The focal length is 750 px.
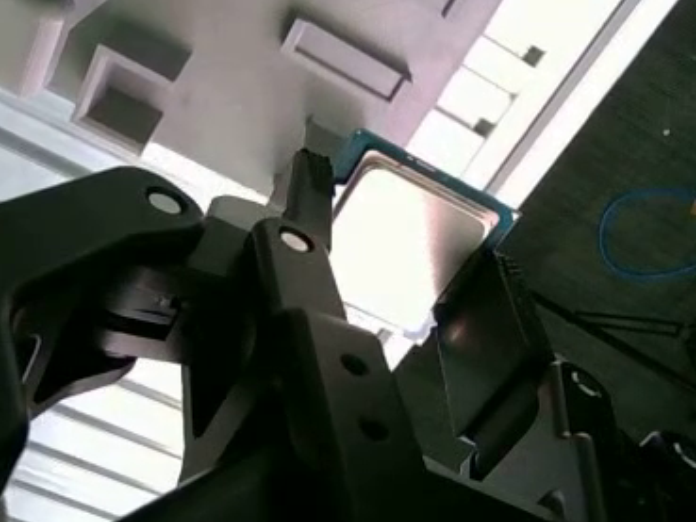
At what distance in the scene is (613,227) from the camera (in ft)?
4.529

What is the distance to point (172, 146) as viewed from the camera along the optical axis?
1.192ft

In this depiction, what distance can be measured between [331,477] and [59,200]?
0.174ft

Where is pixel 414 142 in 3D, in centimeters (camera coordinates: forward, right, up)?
(36.9, 3.2, 5.8)

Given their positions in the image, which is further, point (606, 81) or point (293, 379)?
point (606, 81)

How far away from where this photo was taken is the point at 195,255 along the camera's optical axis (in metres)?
0.111

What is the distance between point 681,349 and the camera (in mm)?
1463

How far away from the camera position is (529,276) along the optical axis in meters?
1.439

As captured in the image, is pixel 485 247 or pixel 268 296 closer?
pixel 268 296

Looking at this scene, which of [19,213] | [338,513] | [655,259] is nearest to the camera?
[338,513]

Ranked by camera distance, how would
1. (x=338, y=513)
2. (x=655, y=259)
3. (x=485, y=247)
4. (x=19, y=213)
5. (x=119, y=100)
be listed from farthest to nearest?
(x=655, y=259) > (x=119, y=100) > (x=485, y=247) > (x=19, y=213) > (x=338, y=513)

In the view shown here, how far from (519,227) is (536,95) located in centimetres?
105.2

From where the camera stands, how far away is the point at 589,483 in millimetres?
92

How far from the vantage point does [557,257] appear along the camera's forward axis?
141.7cm

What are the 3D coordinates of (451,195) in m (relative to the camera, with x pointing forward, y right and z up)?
(0.155, 0.022, 0.014)

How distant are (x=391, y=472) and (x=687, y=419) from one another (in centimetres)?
170.8

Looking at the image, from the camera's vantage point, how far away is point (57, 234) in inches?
3.64

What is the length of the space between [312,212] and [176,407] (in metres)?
0.357

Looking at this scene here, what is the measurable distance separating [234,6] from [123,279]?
251mm

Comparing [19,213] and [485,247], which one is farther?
[485,247]

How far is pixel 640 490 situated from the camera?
9.4 cm

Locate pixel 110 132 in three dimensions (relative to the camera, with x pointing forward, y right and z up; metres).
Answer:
(0.319, -0.101, 0.054)

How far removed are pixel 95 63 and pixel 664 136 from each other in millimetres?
1183
